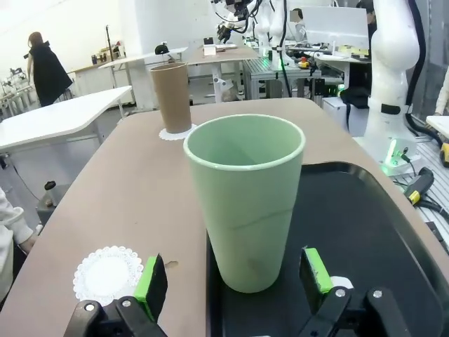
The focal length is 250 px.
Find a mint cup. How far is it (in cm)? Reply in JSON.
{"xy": [245, 157], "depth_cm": 22.5}
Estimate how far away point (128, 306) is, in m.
0.089
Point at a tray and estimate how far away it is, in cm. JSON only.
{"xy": [344, 217], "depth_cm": 30.9}
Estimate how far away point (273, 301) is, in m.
0.226
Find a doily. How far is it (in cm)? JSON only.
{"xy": [108, 275], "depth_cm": 26.8}
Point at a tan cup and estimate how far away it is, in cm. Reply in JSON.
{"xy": [170, 78], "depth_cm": 51.1}
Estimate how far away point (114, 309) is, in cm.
9.0
